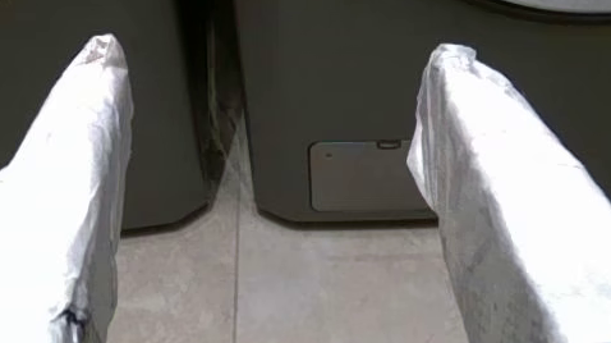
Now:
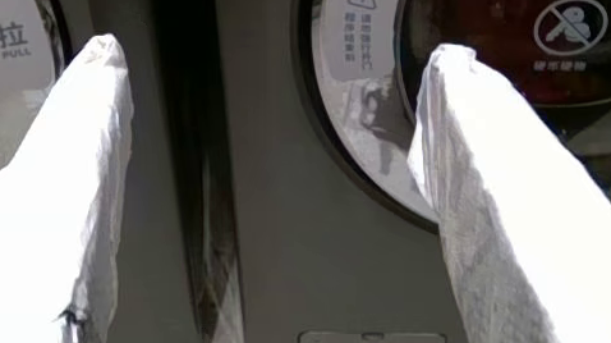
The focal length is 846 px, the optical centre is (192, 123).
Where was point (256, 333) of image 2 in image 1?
[262, 160]
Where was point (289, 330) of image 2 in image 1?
[299, 144]
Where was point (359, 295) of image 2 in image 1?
[372, 89]
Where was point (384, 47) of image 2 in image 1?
out of view
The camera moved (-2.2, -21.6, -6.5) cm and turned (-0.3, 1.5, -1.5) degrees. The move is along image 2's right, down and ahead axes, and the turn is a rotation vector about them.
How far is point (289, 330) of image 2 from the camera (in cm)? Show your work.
Same point in image 1: (299, 144)
Lens distortion: small
Without the rotation = (299, 144) rotated by (0.3, -1.5, 1.5) degrees = (276, 142)
Parallax in y = 142 − 330 = -188 px
Pixels from centre = 142 − 123 = 19 px
Depth = (focal length × move down − pixels from centre × move ahead) ÷ parallax = (846 × (-21.6) − 19 × (-6.5)) ÷ (-188) = (-18273.6 − (-123.5)) ÷ (-188) = -18150.1 ÷ (-188) = 96.5 cm
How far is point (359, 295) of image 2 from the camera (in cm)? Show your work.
Same point in image 1: (372, 89)
Lens distortion: small
Without the rotation = (372, 89) rotated by (0.3, -1.5, 1.5) degrees = (350, 89)
Parallax in y = 89 − 295 = -206 px
Pixels from centre = 89 − 123 = -34 px
Depth = (focal length × move down − pixels from centre × move ahead) ÷ parallax = (846 × (-21.6) − (-34) × (-6.5)) ÷ (-206) = (-18273.6 − 221) ÷ (-206) = -18494.6 ÷ (-206) = 89.8 cm
